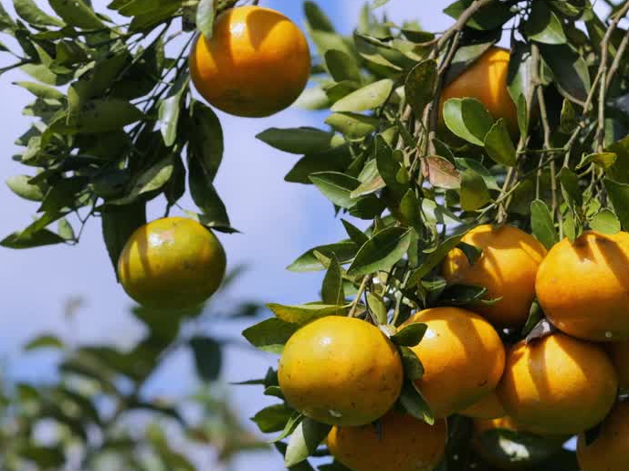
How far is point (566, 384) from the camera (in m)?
1.641
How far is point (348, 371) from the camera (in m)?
1.601
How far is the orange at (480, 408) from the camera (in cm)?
169.1
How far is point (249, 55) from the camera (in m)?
1.771
